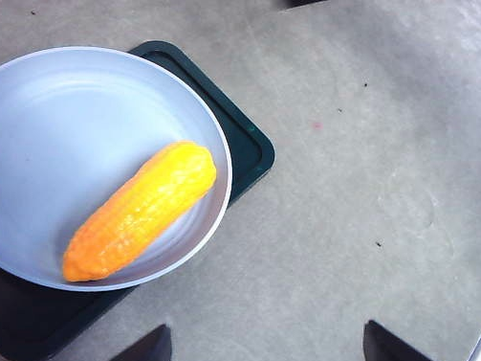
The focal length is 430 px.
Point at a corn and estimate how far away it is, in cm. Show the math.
Location: (140, 212)
Edge pixels: (67, 280), (206, 149)
Size in the image = √((206 − 67)² + (280 − 149)²) = 191 px
True size ≈ 13.4 cm
Depth = focal length × true size / size in the image = 430 × 13.4 / 191 = 30.2 cm
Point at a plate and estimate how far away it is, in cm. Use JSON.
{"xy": [43, 125], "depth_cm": 33.4}
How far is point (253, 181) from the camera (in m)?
0.387
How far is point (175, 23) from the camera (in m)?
0.431
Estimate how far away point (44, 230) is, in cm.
31.0
